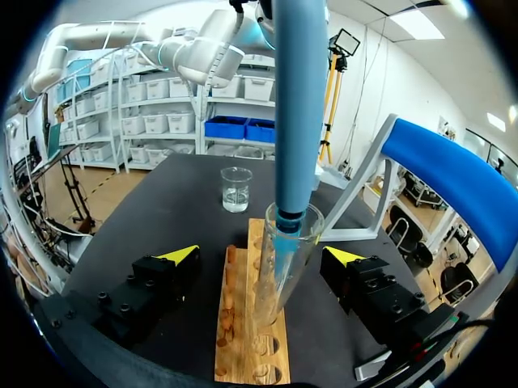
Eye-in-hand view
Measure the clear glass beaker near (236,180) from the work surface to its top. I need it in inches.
3.2
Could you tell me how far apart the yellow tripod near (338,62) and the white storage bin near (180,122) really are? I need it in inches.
71.3
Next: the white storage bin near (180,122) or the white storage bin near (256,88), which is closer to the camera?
white storage bin near (256,88)
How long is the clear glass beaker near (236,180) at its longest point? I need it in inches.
3.9
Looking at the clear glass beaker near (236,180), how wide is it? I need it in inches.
2.1
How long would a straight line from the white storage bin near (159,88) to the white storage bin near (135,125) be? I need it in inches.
21.1
